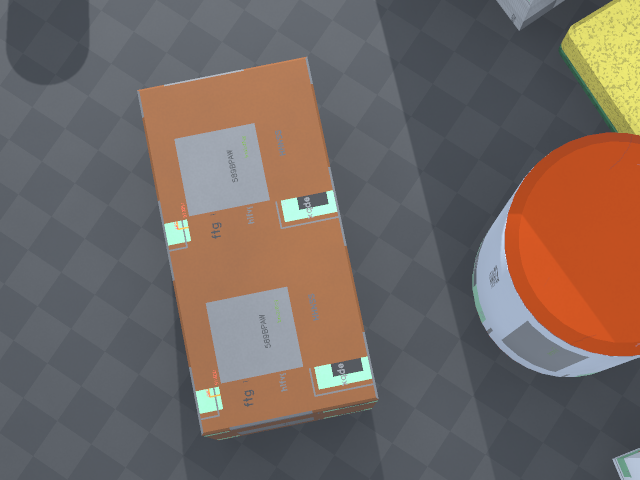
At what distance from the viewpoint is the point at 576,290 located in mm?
451

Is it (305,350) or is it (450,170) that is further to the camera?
(450,170)

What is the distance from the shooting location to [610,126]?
56.9cm

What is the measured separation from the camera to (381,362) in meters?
0.558

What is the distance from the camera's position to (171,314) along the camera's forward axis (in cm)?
56.1

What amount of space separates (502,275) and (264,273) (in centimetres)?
8.1

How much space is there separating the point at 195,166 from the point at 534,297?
12.6cm

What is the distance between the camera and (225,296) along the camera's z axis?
1.582 ft

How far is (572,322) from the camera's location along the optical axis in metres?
0.450

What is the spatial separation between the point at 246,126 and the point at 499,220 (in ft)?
0.310

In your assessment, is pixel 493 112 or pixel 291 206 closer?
pixel 291 206

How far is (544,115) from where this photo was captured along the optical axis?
574 mm

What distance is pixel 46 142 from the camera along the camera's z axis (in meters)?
0.573

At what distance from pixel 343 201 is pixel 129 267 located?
9.0 cm

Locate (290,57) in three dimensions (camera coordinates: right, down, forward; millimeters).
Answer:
(-12, -75, 578)

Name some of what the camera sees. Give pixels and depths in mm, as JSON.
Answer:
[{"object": "box", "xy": [257, 250], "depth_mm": 485}]

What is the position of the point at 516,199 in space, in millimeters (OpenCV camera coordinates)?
(64, -13, 459)
